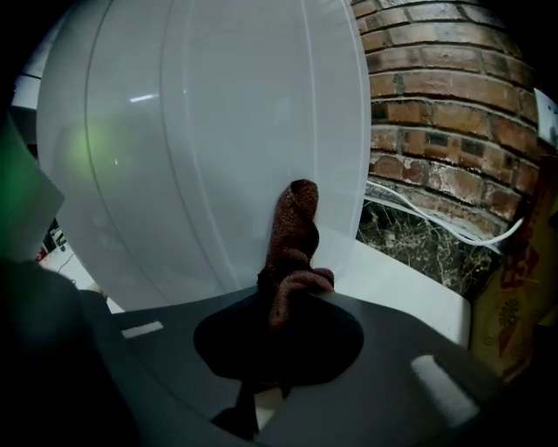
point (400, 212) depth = 9 in
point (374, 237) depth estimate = 11 in
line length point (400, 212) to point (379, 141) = 6 in
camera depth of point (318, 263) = 7 in
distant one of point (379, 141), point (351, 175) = Point (379, 141)
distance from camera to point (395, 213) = 9 in
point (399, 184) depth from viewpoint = 9 in
